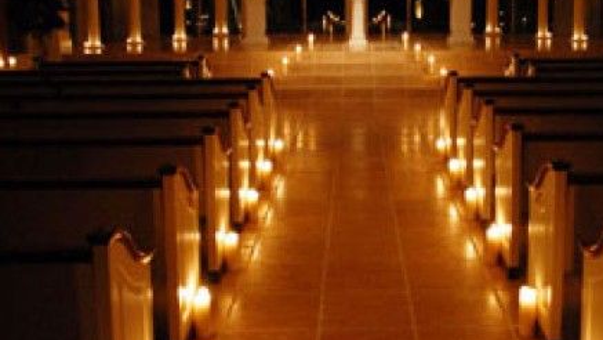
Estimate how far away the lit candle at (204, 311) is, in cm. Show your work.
Endpoints: (203, 283), (203, 338)
Physical size ~ 24.3 cm
Apparent size = 338 - 283 = 55 px
Focal length ~ 950 px
Distance from the camera = focal length * physical size / apparent size = 950 * 24.3 / 55 = 419.7 cm
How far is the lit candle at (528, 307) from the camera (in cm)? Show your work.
Endpoints: (527, 284), (527, 336)
Physical size ~ 22.4 cm
Apparent size = 336 - 284 = 52 px
Distance from the camera = focal length * physical size / apparent size = 950 * 22.4 / 52 = 409.2 cm
